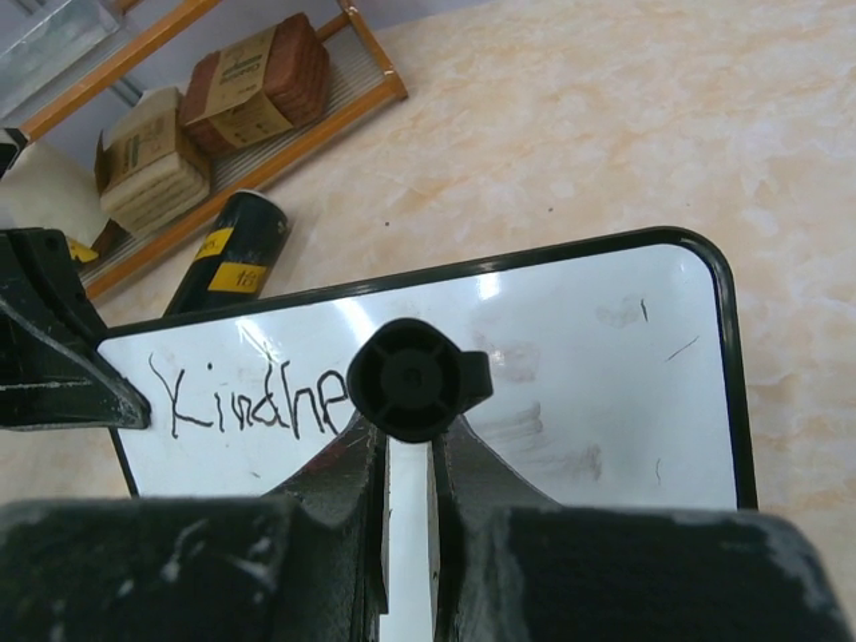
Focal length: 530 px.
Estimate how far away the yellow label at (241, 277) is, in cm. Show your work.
True span ~ 4.2 cm
Edge pixels: (214, 276), (263, 279)
Apparent span = sqrt((263 - 214)**2 + (279 - 276)**2) = 49 px
Distance = focal length * true span / apparent span = 530 * 4.2 / 49 = 45.4 cm
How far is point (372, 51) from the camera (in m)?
0.51
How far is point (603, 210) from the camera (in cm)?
36.4
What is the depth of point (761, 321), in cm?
28.9
